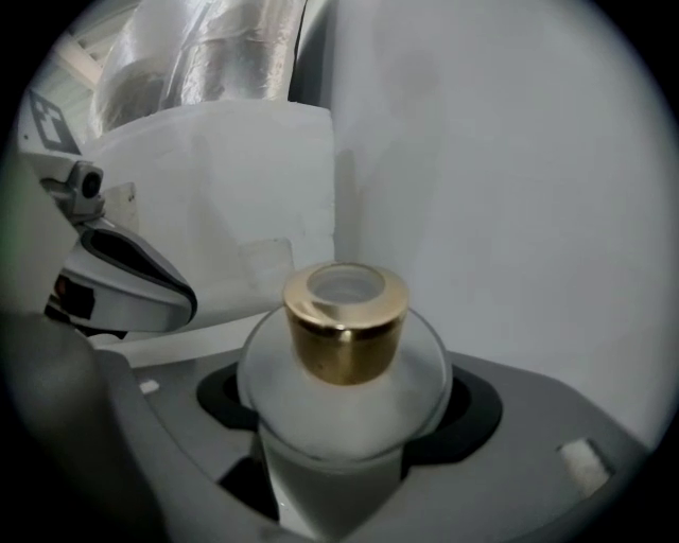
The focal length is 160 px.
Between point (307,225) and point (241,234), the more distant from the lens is point (307,225).
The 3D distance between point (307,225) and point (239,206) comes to 7.0cm.
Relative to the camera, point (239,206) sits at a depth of 12.9cm.
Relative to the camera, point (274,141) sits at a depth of 12.3cm.
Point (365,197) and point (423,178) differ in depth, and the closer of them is point (423,178).
